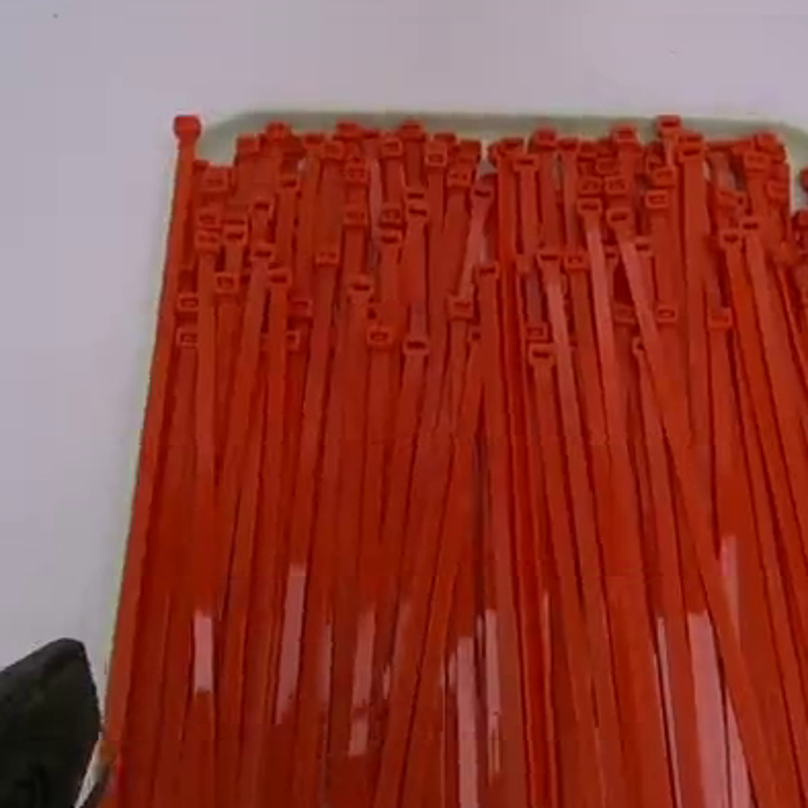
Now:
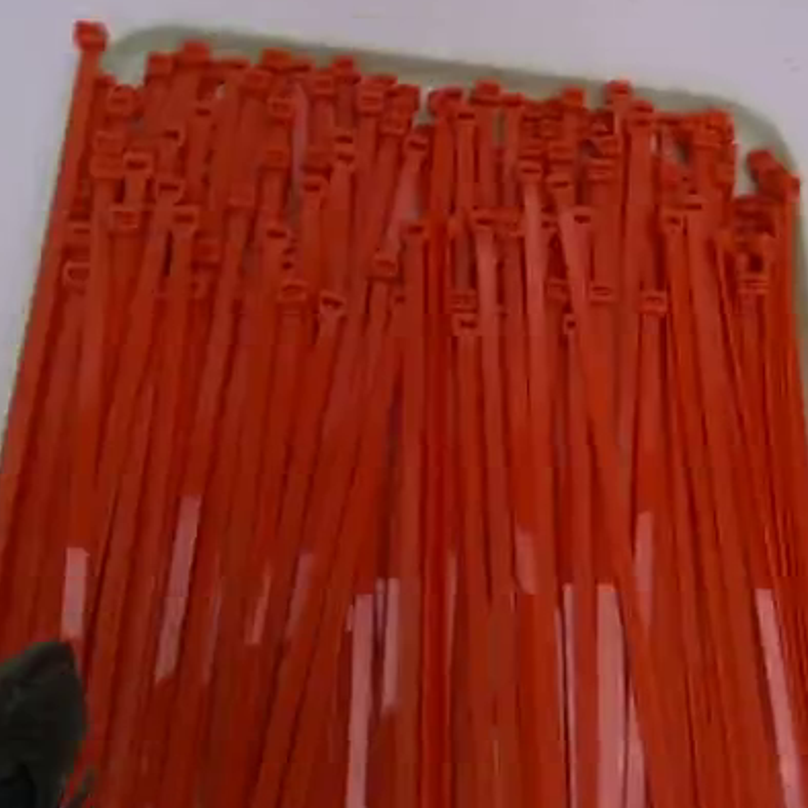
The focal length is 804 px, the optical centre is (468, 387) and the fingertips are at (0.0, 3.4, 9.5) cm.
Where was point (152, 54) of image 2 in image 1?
[241, 137]
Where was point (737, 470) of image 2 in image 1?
out of view
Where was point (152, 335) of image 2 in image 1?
[257, 387]
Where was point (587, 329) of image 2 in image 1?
[656, 350]
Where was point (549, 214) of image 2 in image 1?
[611, 246]
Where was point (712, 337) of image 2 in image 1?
[780, 348]
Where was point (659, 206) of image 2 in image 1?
[716, 228]
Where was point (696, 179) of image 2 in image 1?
[750, 200]
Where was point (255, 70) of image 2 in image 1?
[331, 141]
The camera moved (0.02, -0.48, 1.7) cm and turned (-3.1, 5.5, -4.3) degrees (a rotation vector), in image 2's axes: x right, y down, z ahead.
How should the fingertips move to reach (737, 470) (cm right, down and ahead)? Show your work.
Match in image 1: out of view, so can't triangulate
Depth by eye: about 26.4 cm
Right of the camera = (x - centre x) * depth / focal length = (737 - 468) * 26.4 / 804 = 8.8 cm
Down from the camera = (y - centre y) * depth / focal length = (470 - 387) * 26.4 / 804 = 2.7 cm
From the fingertips = (right, down, depth) - fingertips = (8.8, 2.7, 26.4) - (0.0, 3.4, 9.5) = (8.8, -0.7, 16.9) cm
Between the fingers? no
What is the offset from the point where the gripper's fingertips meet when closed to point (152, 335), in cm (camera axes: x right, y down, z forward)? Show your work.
Match in image 1: (257, 387)
Lens distortion: small
Corrected for the turn = (257, 387) rotated by (3.1, -5.5, 4.3) degrees = (174, 323)
Parallax in x = 174 - 152 = 22 px
Pixels from centre = 174 - 468 = -294 px
Depth = (focal length * move right - pixels from centre * move ahead) / parallax = (804 * 0.02 - (-294) * 1.7) / 22 = (16.08 - (-499.8)) / 22 = 515.88 / 22 = 23.4 cm
Right of the camera = (x - centre x) * depth / focal length = (152 - 468) * 23.4 / 804 = -9.2 cm
Down from the camera = (y - centre y) * depth / focal length = (335 - 387) * 23.4 / 804 = -1.5 cm
From the fingertips = (right, down, depth) - fingertips = (-9.2, -1.5, 23.4) - (0.0, 3.4, 9.5) = (-9.2, -4.9, 13.9) cm
Between the fingers? no
